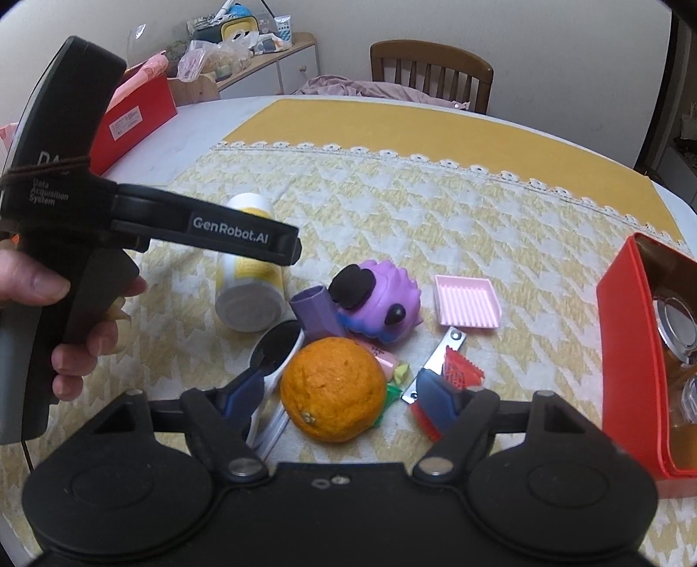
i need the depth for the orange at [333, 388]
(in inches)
5.5 inches.
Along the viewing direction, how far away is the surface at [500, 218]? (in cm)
27.1 centimetres.
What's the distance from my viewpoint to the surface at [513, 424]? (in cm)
8.1 centimetres.
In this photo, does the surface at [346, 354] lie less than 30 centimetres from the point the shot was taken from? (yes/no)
Yes.
